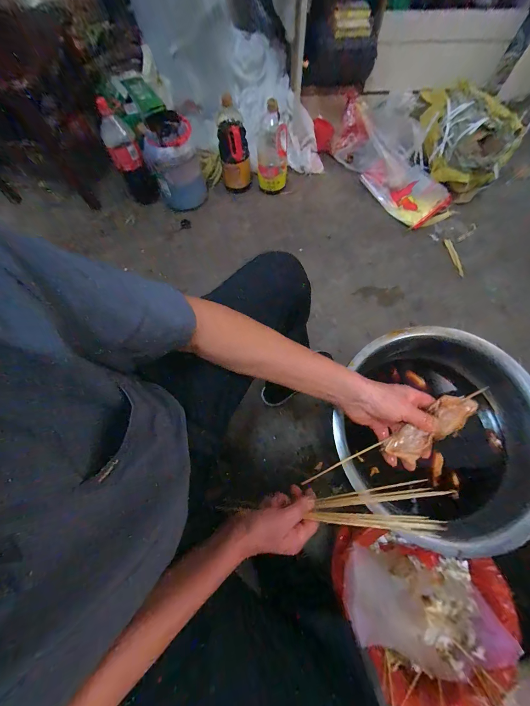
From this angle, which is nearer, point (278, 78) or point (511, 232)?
point (511, 232)

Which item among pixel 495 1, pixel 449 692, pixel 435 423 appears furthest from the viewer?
pixel 495 1

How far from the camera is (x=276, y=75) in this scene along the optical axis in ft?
3.276

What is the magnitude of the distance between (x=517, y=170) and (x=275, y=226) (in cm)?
83.8

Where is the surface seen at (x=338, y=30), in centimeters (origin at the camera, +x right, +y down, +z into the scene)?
(23.2, -102.2, 86.4)

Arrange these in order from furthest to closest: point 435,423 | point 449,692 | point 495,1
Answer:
point 495,1, point 449,692, point 435,423

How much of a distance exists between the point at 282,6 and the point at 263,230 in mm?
606

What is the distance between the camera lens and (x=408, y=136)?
970 millimetres

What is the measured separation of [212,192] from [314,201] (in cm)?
41.9

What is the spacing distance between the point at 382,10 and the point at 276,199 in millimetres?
603

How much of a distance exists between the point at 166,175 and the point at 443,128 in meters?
1.006

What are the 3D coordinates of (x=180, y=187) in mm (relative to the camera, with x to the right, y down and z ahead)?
(-334, -654, 1080)

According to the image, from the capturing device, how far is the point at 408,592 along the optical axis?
0.450 metres

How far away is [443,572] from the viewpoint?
0.470 metres

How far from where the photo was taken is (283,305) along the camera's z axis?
0.435 m

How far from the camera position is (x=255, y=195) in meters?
1.092

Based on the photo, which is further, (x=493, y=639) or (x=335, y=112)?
(x=335, y=112)

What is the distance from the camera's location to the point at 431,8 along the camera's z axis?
0.846 meters

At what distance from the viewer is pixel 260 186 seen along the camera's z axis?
3.479 ft

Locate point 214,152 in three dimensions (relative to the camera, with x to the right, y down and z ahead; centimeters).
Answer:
(-19.9, -78.8, 107.2)

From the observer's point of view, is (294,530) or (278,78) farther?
(278,78)

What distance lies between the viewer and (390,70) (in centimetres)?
96.5

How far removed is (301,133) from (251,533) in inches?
50.59
